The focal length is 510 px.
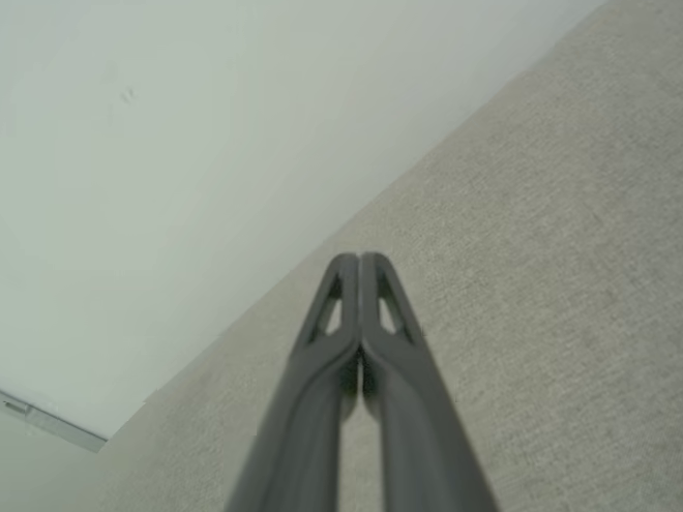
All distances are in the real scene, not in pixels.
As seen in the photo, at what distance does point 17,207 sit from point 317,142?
1.440ft

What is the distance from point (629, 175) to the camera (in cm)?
24.6

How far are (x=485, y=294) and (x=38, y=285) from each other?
754 millimetres

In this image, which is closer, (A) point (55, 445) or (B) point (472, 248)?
(B) point (472, 248)

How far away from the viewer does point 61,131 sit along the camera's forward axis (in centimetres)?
64.6

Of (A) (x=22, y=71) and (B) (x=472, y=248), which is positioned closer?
(B) (x=472, y=248)

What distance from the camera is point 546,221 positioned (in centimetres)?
26.9

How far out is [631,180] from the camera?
0.24 meters

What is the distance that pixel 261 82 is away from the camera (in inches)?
23.32

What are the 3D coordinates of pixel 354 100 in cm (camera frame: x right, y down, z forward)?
(1.4, -18.4, 59.5)

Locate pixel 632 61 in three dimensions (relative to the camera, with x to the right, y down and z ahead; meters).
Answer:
(0.178, -0.119, 0.302)

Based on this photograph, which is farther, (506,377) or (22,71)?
(22,71)

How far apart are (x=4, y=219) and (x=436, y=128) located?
61.5 centimetres

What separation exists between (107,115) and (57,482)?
28.79 inches

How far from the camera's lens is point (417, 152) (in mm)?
623

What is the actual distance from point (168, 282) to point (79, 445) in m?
0.49

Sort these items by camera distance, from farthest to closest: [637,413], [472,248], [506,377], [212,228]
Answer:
[212,228], [472,248], [506,377], [637,413]

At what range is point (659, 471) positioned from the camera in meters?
0.16

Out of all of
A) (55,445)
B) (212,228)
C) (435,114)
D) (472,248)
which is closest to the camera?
(472,248)

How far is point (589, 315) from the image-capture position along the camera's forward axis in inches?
8.47

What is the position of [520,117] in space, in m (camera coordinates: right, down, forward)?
(0.129, -0.101, 0.364)

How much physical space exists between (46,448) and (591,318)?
1083mm

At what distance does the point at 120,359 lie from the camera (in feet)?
2.86
